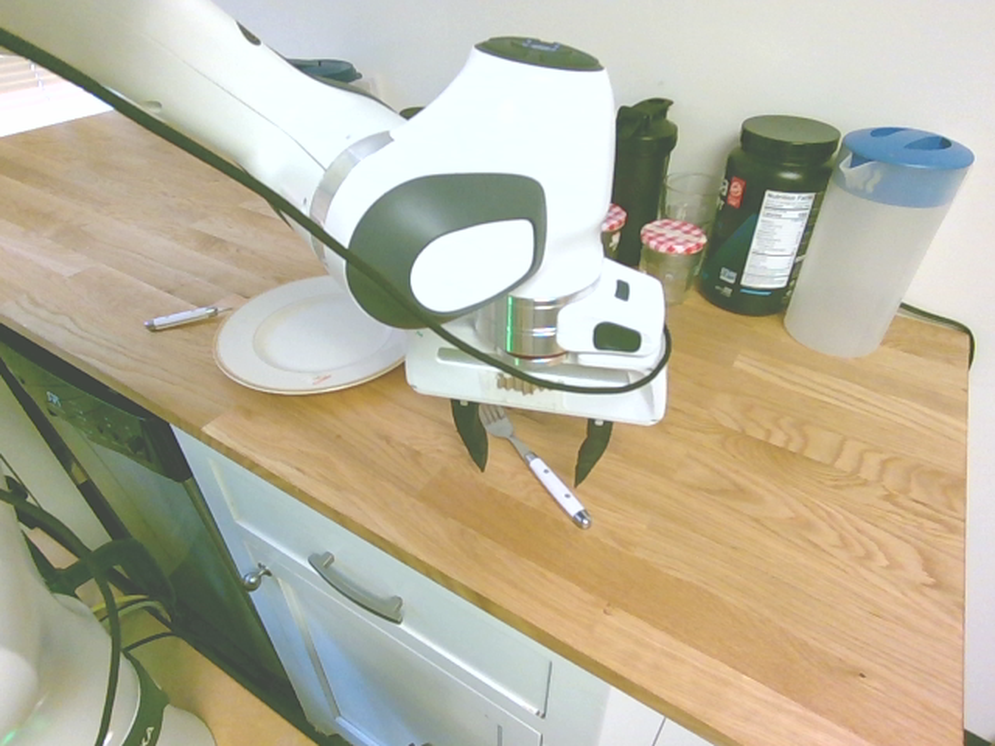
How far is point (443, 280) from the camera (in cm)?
29.9
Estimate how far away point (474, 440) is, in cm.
51.9
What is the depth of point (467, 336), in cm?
43.6
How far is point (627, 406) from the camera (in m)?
0.445
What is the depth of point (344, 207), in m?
0.291
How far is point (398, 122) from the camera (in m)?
0.328
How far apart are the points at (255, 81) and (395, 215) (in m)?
0.119
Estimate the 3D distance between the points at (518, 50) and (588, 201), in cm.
8.4
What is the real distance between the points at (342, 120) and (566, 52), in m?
0.122
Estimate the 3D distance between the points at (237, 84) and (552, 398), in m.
0.281
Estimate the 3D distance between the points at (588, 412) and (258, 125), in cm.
28.6
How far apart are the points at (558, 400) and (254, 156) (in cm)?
25.7
